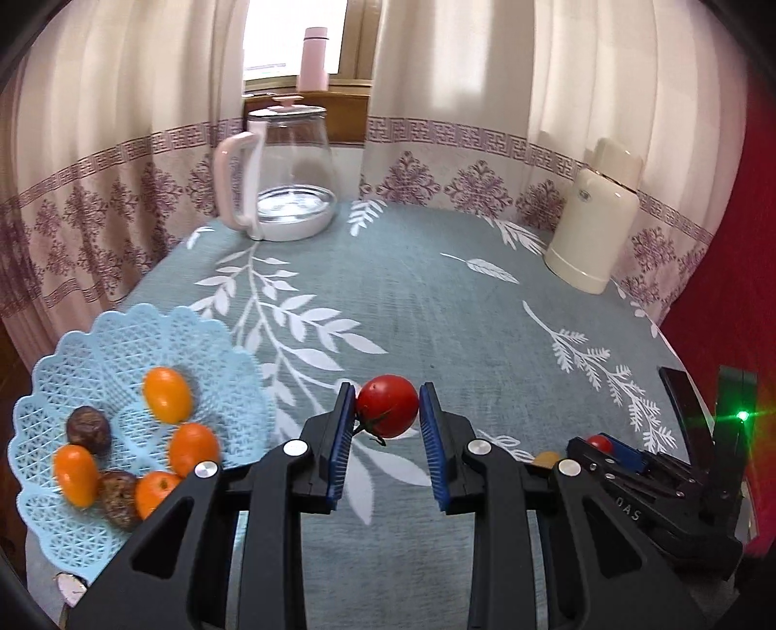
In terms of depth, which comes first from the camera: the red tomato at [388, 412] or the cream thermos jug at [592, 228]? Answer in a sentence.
Of the red tomato at [388, 412] and the cream thermos jug at [592, 228], the camera is closer to the red tomato.

